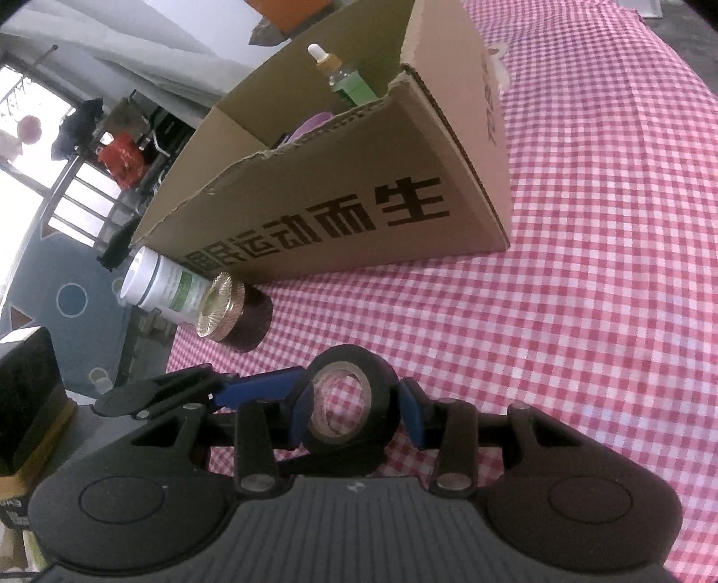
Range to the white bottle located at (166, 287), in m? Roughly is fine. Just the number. 0.24
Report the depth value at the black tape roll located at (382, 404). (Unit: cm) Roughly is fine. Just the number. 14
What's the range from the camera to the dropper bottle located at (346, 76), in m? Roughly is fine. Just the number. 0.25
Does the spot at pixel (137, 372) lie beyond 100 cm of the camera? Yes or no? yes
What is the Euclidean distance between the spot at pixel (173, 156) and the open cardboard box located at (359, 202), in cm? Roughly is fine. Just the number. 162
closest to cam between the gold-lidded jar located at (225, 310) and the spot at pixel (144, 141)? gold-lidded jar located at (225, 310)
